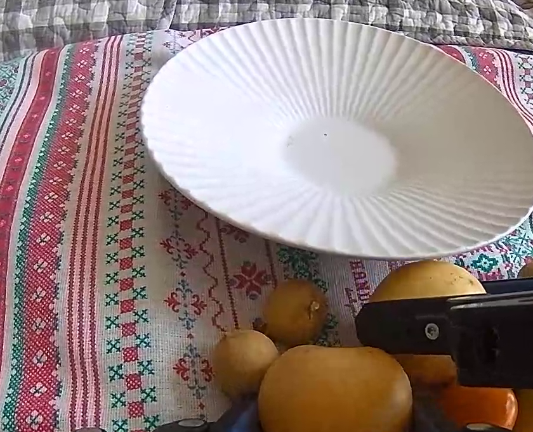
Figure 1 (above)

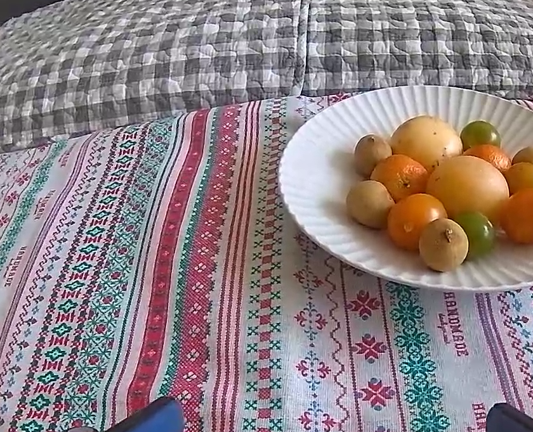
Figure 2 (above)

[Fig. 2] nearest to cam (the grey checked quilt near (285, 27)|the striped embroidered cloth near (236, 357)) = striped embroidered cloth
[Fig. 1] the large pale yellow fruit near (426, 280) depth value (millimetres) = 157
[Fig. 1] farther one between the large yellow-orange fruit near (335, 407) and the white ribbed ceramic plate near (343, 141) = white ribbed ceramic plate
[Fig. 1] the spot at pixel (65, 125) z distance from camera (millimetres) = 278
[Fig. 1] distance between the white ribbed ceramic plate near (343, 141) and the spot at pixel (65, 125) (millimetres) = 172
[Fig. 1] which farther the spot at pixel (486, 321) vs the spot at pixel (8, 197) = spot at pixel (8, 197)
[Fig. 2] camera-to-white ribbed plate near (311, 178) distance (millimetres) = 302
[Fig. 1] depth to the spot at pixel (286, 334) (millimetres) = 179
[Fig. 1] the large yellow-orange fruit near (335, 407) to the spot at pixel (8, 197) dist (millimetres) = 199
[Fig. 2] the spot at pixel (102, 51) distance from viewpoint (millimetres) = 480
